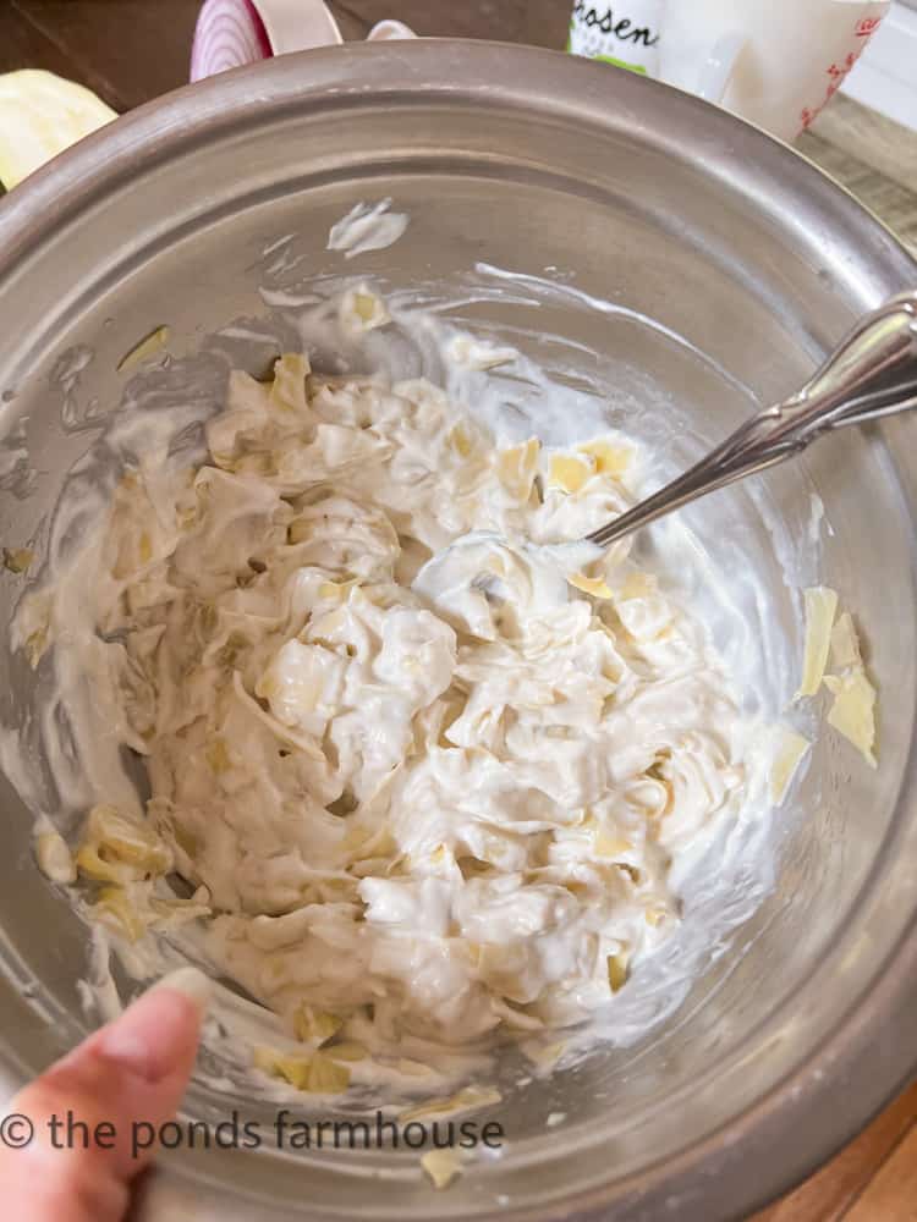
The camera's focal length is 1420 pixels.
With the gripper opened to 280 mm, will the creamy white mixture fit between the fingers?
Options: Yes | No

Yes

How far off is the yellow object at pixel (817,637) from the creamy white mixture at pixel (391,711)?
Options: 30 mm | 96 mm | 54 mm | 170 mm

96 mm

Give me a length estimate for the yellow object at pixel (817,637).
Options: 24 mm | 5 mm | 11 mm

24 mm

